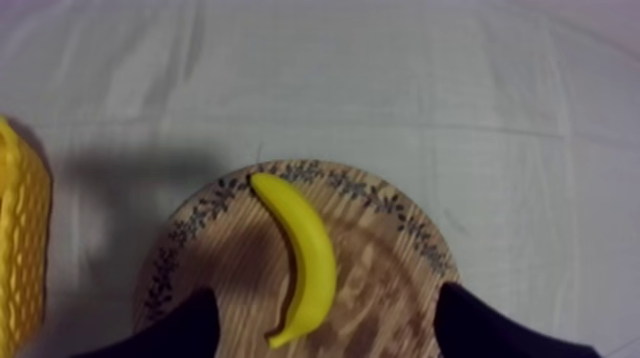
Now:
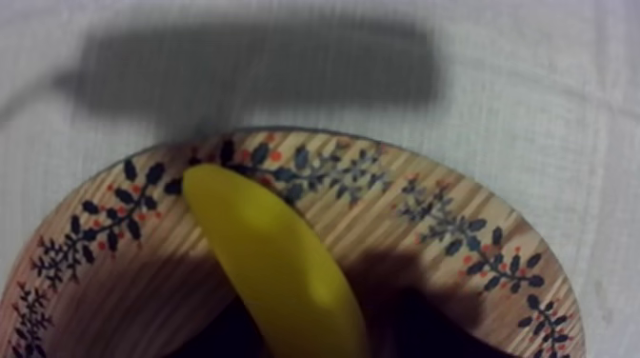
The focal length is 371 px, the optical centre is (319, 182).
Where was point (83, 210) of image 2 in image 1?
[201, 201]
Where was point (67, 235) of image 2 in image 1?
[192, 215]
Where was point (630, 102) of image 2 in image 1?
[450, 115]
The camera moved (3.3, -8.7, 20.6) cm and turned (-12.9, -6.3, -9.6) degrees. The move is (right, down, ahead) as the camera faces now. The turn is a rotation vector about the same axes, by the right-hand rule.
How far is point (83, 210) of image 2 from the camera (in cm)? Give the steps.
Match in image 1: (201, 201)
Lens distortion: too large to triangulate
Estimated depth ~ 13.6 cm
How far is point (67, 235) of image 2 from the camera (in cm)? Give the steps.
Match in image 1: (192, 215)
Lens distortion: too large to triangulate
Estimated depth ~ 13.6 cm
